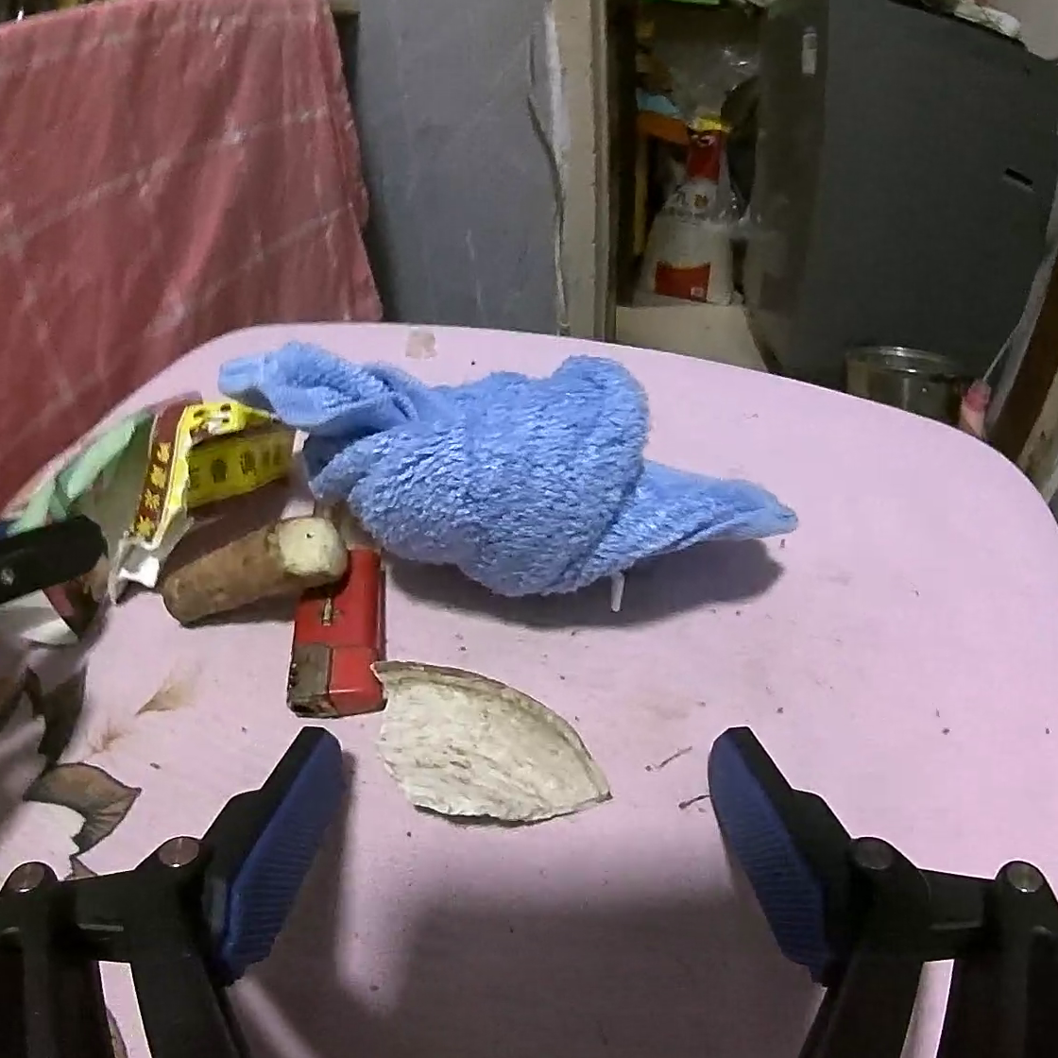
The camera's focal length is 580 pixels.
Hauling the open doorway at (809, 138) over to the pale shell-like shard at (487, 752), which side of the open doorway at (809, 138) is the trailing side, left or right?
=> Right
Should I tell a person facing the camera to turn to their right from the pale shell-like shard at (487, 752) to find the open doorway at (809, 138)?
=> No
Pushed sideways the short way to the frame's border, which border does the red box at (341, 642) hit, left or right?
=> Left
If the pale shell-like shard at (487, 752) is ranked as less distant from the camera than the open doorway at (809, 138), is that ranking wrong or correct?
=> Correct
